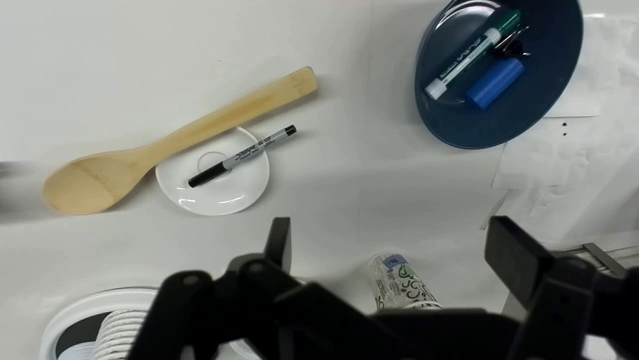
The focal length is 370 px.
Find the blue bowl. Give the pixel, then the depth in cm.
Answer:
(469, 132), 41.3 cm

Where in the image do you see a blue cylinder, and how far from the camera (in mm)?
(495, 82), 405 mm

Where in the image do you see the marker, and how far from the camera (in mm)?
(461, 60), 395 mm

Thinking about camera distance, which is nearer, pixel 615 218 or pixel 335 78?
pixel 335 78

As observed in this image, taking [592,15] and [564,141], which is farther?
[564,141]

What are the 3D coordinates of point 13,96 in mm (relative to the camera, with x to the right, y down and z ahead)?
(-289, -80, 343)

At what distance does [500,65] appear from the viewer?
1.325 feet

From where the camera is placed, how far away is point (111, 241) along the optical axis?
0.450 metres

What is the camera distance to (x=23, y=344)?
1.693 feet

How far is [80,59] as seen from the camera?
337mm

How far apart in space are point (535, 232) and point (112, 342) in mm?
634

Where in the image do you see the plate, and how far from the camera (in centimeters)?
[245, 187], 43.6 centimeters

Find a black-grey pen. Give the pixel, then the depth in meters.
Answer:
[245, 155], 0.394 meters

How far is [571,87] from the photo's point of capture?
1.526 feet

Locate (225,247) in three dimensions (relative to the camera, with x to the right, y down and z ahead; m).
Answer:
(-0.129, 0.088, 0.489)

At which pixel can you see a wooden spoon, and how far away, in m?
(99, 175), 0.377 m

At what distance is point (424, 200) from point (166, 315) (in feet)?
1.509

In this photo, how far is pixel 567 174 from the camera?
0.545m

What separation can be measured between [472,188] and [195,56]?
0.397 metres

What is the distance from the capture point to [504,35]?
0.390m

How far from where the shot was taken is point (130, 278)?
0.485 m

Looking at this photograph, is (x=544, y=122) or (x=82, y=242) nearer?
(x=82, y=242)

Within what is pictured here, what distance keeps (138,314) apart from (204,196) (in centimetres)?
19.6
